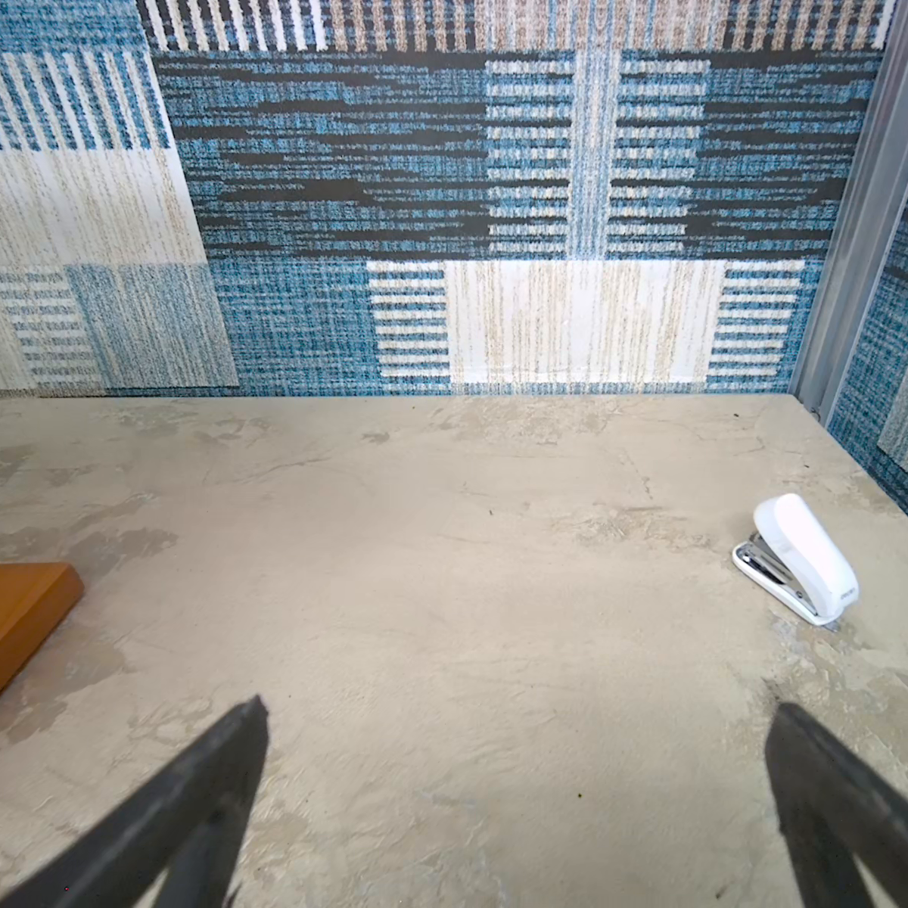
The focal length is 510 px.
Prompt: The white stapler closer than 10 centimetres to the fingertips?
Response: nope

